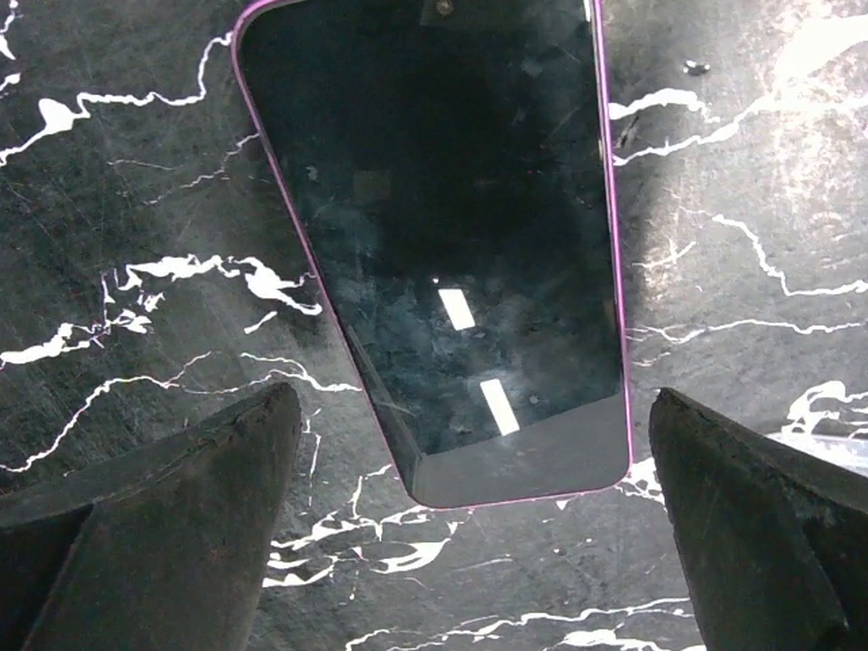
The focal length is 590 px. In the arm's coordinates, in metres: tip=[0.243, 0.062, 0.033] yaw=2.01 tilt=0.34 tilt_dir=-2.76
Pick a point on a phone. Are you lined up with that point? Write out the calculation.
Phone: pixel (426, 101)
Going straight down, the gripper lands at: (471, 379)
Offset right in the picture ≈ -0.008 m
Offset up in the picture ≈ 0.071 m
Picture right, in the arm's axes = (cos(yaw), sin(yaw)) = (cos(2.01), sin(2.01)) = (-0.425, 0.905)
Picture up, in the arm's axes = (-sin(yaw), cos(yaw)) = (-0.905, -0.425)
Move = offset right · picture right + offset up · picture up = -0.008 · (-0.425, 0.905) + 0.071 · (-0.905, -0.425) = (-0.061, -0.037) m
Goal = tip + move = (0.243, 0.062) + (-0.061, -0.037) = (0.182, 0.025) m
Length of the move = √((-0.061)² + (-0.037)²) = 0.071 m
Lined up (within 0.02 m)? 0.071 ≥ 0.02, so no
